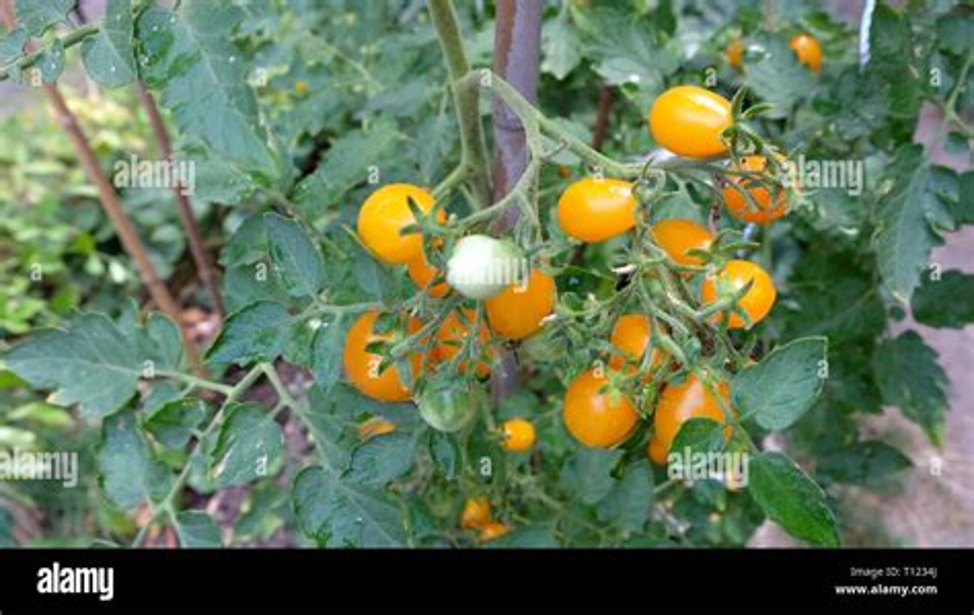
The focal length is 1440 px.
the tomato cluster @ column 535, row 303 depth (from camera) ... 50.1 cm
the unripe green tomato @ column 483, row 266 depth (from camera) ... 45.9 cm
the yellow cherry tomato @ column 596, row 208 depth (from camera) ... 48.6 cm
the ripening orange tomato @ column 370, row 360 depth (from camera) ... 53.5 cm
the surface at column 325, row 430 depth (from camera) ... 59.7 cm
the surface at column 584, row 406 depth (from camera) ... 49.9 cm
